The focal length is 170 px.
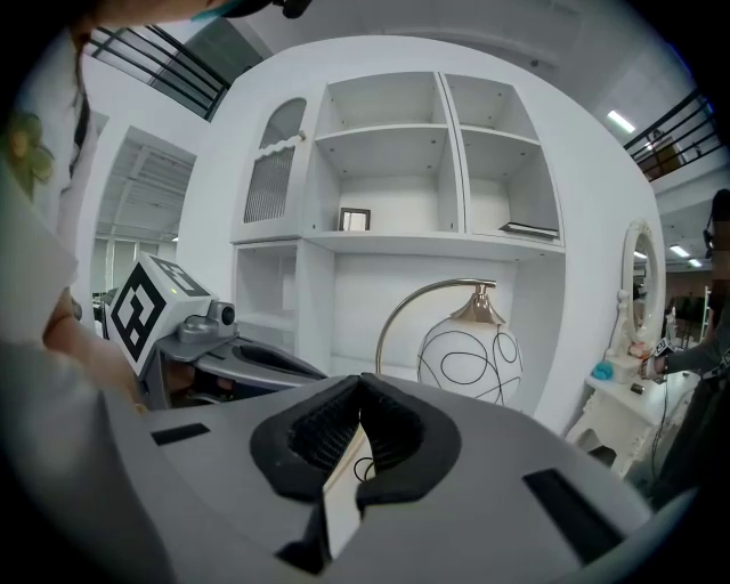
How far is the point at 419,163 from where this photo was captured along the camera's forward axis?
518 millimetres

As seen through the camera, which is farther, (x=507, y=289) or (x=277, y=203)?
(x=507, y=289)

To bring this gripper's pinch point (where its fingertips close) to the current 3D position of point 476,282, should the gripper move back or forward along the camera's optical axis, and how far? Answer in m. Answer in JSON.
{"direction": "forward", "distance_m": 0.083}

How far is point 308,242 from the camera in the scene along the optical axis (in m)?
0.471

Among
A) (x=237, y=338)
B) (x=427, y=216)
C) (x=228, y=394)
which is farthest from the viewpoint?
(x=427, y=216)

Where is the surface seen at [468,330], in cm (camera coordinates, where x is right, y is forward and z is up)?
(11.4, 17.1, -4.6)

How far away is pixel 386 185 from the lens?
2.048 ft

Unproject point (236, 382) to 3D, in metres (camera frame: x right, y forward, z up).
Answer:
(-0.090, 0.096, -0.066)

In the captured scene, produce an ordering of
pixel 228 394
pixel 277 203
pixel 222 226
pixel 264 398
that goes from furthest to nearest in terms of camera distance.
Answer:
pixel 222 226 > pixel 277 203 > pixel 228 394 > pixel 264 398

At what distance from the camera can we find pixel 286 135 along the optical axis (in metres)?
0.437

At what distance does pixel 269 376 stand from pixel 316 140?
61.6 cm

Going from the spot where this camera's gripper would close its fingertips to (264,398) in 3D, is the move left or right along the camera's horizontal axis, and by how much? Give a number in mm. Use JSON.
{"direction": "left", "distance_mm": 37}

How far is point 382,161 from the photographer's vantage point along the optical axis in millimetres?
527

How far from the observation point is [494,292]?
0.545 m

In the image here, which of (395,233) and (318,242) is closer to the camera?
(395,233)

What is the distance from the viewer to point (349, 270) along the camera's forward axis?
2.226 ft

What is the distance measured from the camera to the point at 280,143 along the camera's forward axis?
441 millimetres

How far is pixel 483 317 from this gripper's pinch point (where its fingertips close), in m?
0.156

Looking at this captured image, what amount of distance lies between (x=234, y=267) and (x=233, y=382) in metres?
0.560

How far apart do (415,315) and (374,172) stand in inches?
22.58

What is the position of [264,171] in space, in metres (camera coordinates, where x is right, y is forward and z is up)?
(-0.335, 0.463, 0.393)

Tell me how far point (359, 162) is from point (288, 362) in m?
0.656

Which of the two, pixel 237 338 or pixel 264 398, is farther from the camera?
pixel 237 338

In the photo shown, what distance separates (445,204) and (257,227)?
57.7 cm

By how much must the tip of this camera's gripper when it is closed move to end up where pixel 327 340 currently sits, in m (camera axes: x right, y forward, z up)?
(-0.135, 0.543, -0.149)

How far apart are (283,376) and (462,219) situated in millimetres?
428

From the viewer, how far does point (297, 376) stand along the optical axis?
12.0cm
